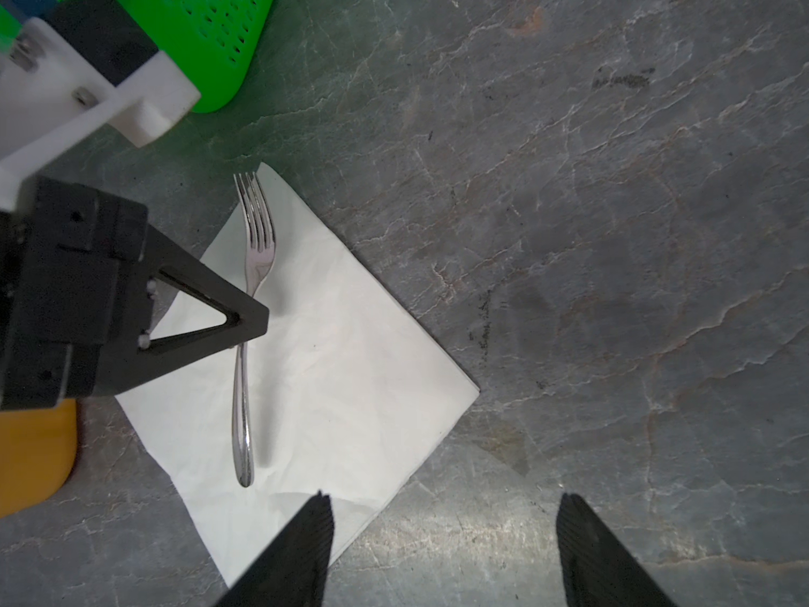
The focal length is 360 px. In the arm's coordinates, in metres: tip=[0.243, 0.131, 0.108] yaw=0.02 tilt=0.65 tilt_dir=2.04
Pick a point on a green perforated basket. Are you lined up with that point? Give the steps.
Green perforated basket: pixel (208, 32)
Spot straight below the gripper: (499, 435)
Error right in the image ≈ -0.167 m
Error up in the image ≈ 0.222 m
Image right, in the arm's axes = (cos(yaw), sin(yaw)) = (cos(0.02), sin(0.02)) = (1.000, 0.020)
Image up, in the arm's axes = (-sin(yaw), cos(yaw)) = (-0.020, 1.000)
Move = error right × image right + error up × image up = -0.167 × (1.000, 0.020) + 0.222 × (-0.020, 1.000) = (-0.171, 0.219) m
Target = tip + move = (0.243, 0.131) + (-0.171, 0.219) = (0.072, 0.350) m
Length of the move = √((-0.171)² + 0.219²) = 0.278 m
Lined up (within 0.02 m)? 0.278 ≥ 0.02, so no
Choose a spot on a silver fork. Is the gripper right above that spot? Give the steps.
Silver fork: pixel (251, 195)
Spot straight below the gripper: (499, 435)
Error right in the image ≈ -0.163 m
Error up in the image ≈ 0.138 m
Image right, in the arm's axes = (cos(yaw), sin(yaw)) = (cos(0.02), sin(0.02)) = (1.000, 0.020)
Image up, in the arm's axes = (-sin(yaw), cos(yaw)) = (-0.020, 1.000)
Move = error right × image right + error up × image up = -0.163 × (1.000, 0.020) + 0.138 × (-0.020, 1.000) = (-0.166, 0.135) m
Target = tip + move = (0.243, 0.131) + (-0.166, 0.135) = (0.077, 0.266) m
Length of the move = √((-0.166)² + 0.135²) = 0.214 m
Lined up (within 0.02 m)? 0.214 ≥ 0.02, so no
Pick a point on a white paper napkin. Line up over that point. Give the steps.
White paper napkin: pixel (361, 394)
Spot straight below the gripper: (499, 435)
Error right in the image ≈ -0.078 m
Error up in the image ≈ 0.018 m
Image right, in the arm's axes = (cos(yaw), sin(yaw)) = (cos(0.02), sin(0.02)) = (1.000, 0.020)
Image up, in the arm's axes = (-sin(yaw), cos(yaw)) = (-0.020, 1.000)
Move = error right × image right + error up × image up = -0.078 × (1.000, 0.020) + 0.018 × (-0.020, 1.000) = (-0.078, 0.016) m
Target = tip + move = (0.243, 0.131) + (-0.078, 0.016) = (0.165, 0.147) m
Length of the move = √((-0.078)² + 0.016²) = 0.080 m
Lined up already (within 0.02 m)? 0.080 ≥ 0.02, so no
